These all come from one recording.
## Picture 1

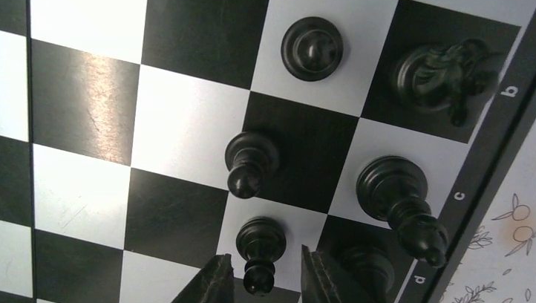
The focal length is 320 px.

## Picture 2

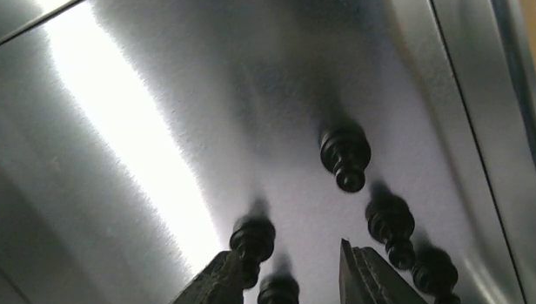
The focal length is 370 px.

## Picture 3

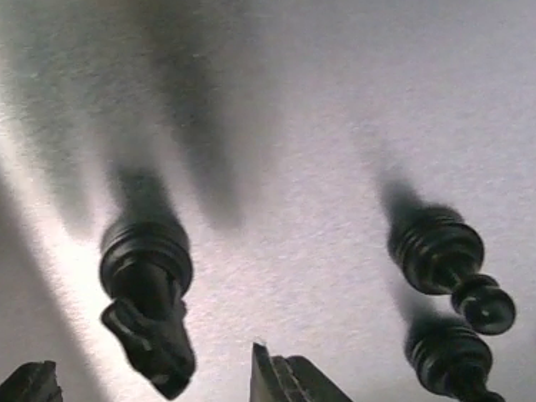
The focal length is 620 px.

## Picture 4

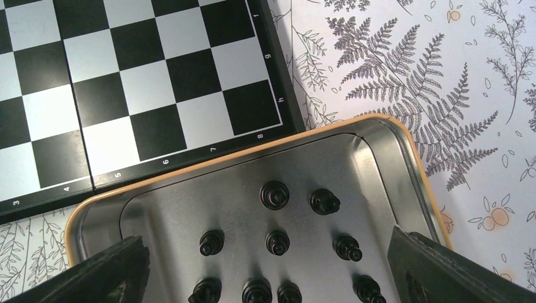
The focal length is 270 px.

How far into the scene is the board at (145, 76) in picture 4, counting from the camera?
Roughly 181 millimetres.

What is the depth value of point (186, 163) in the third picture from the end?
Maybe 129 millimetres.

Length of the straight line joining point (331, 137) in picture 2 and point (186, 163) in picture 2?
Best guess: 50 millimetres.

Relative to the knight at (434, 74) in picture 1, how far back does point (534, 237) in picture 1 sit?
About 44 millimetres.

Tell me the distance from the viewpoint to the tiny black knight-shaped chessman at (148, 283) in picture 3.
Looks like 106 millimetres.

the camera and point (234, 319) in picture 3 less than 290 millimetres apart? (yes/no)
Yes.

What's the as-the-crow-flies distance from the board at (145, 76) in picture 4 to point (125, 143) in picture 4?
The distance is about 47 millimetres.

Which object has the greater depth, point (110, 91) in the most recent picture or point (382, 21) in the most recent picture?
It would be point (382, 21) in the most recent picture.

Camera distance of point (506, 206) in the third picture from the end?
Around 123 millimetres.

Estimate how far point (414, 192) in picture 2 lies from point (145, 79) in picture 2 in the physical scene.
approx 95 millimetres

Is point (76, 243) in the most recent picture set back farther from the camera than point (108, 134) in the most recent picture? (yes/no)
No.

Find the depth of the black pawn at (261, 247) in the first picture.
The depth is 95 millimetres.

